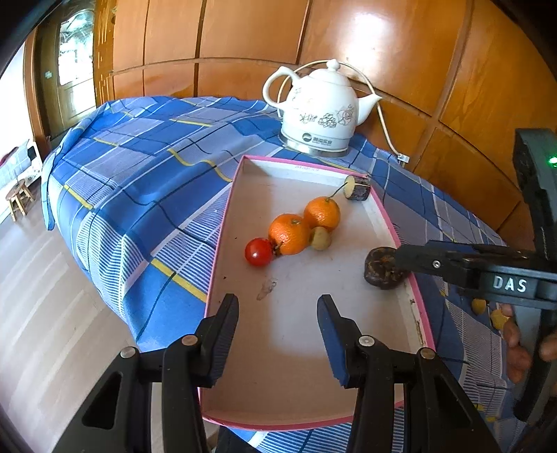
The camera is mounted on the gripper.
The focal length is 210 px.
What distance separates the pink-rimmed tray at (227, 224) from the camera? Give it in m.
Roughly 0.203 m
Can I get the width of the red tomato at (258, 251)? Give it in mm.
Roughly 26 mm
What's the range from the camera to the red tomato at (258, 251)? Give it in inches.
Roughly 7.2 in
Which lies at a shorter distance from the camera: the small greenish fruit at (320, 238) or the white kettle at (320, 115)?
The small greenish fruit
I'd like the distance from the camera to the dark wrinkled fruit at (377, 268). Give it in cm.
Roughly 18.8 cm
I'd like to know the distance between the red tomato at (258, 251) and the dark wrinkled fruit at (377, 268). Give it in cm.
Roughly 11.4 cm
